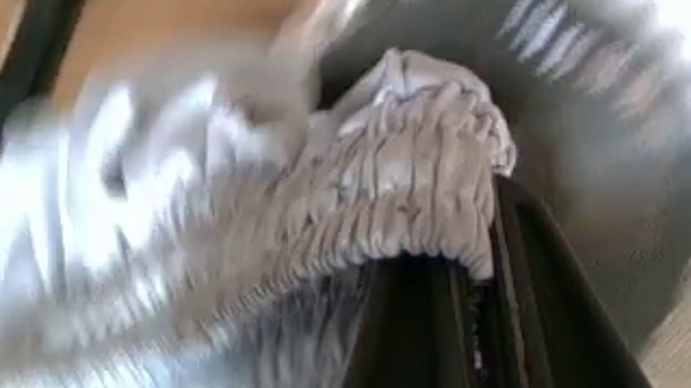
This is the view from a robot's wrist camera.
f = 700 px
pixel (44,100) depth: 63.1 cm
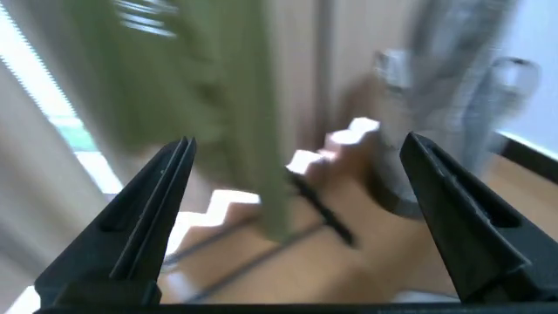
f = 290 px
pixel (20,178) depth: 68.2 cm
